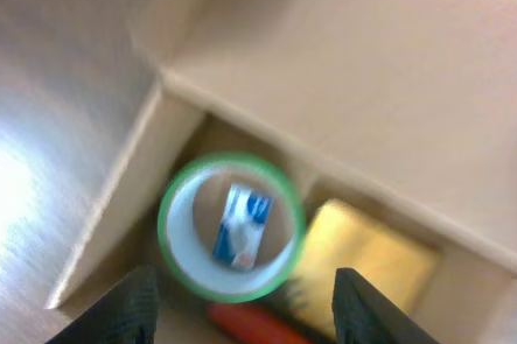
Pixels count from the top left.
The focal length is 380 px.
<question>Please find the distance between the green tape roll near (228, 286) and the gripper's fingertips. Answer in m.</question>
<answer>0.150</answer>
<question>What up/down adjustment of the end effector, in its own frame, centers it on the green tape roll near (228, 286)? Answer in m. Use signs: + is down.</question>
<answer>0.106</answer>
